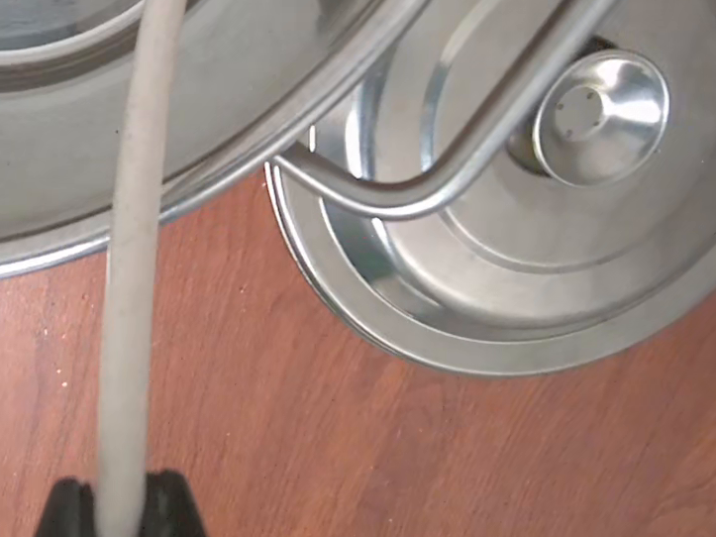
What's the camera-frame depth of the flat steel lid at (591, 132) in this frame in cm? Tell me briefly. Somewhere near 33.9 cm.
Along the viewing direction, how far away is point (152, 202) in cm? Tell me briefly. Depth: 9.0 cm.
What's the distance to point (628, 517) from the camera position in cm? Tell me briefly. 48.2 cm from the camera.
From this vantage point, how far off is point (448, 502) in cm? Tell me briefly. Looks like 43.8 cm.
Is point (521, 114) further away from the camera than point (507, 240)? No
